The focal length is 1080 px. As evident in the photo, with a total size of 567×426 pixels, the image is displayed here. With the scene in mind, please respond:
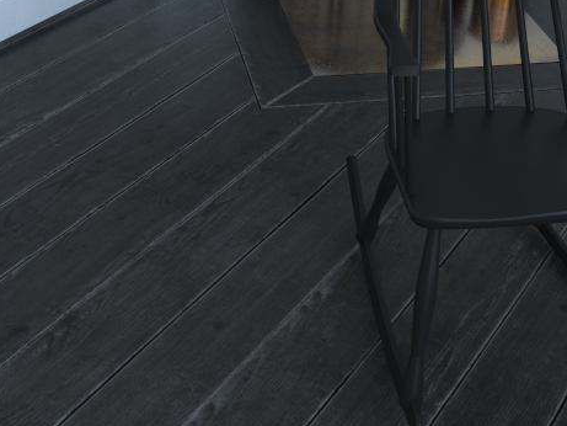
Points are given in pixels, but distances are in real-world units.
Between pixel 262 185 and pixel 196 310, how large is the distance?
44 cm

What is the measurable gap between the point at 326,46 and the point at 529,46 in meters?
0.59

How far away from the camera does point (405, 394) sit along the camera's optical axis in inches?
74.5

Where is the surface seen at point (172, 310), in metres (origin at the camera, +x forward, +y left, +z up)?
(2.13, 0.21, -0.18)

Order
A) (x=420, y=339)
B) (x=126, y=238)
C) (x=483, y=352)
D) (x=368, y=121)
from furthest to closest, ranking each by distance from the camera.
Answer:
(x=368, y=121) → (x=126, y=238) → (x=483, y=352) → (x=420, y=339)

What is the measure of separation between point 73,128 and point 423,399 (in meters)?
1.12

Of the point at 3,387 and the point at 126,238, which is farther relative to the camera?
the point at 126,238

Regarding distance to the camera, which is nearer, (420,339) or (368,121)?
(420,339)

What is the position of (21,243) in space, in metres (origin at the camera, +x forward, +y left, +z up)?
(2.27, 0.54, -0.06)

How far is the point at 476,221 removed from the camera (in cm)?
175

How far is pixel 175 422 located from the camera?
191 cm

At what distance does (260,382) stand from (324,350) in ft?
0.47

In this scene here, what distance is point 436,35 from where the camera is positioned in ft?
10.2

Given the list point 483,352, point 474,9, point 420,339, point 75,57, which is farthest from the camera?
point 474,9

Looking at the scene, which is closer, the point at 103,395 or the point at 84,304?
the point at 103,395

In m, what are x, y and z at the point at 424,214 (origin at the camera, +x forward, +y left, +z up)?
(1.75, -0.23, 0.00)

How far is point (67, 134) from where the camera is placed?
8.52ft

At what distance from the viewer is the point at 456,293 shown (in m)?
2.21

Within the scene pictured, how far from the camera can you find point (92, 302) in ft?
7.02

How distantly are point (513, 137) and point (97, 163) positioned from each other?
38.7 inches

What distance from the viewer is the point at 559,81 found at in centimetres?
293

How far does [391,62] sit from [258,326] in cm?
67

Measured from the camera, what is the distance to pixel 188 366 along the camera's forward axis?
6.61 feet
